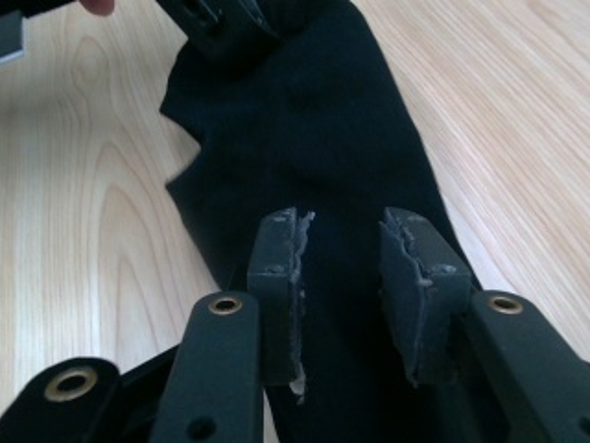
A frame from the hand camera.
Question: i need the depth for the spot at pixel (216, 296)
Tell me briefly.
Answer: 73 millimetres from the camera.

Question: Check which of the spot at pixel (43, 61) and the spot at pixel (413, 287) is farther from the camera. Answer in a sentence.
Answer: The spot at pixel (43, 61) lies farther out.

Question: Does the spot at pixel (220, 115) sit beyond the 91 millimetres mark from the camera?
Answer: yes

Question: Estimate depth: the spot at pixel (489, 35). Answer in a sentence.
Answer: Its depth is about 189 millimetres.

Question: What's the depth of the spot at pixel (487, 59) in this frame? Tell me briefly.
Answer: 182 millimetres from the camera.

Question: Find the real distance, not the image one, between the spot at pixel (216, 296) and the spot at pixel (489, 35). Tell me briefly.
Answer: Best guess: 189 millimetres.

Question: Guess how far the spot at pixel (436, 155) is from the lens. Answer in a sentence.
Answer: That's 161 millimetres.

